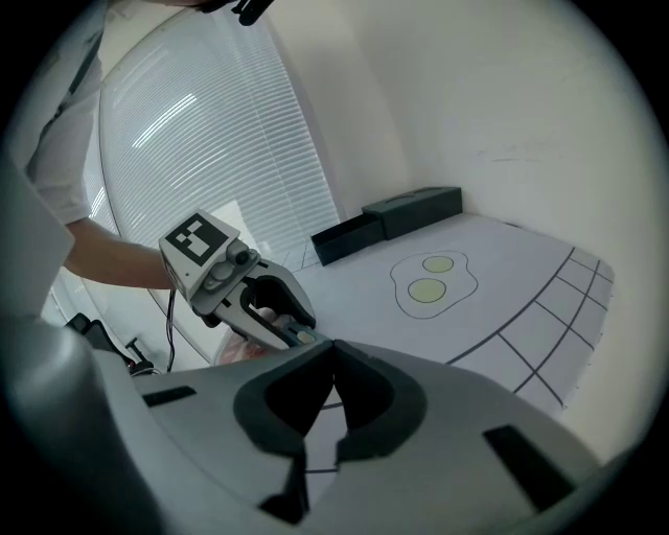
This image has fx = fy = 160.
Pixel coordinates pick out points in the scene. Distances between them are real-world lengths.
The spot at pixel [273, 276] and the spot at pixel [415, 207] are 32 cm apart.
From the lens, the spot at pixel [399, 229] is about 34 cm away.
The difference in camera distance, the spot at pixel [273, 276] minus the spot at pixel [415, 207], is -12 cm.
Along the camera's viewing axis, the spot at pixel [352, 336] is 17 cm out.
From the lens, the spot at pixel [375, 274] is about 26 cm away.
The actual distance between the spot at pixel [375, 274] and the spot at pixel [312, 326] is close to 13 cm.
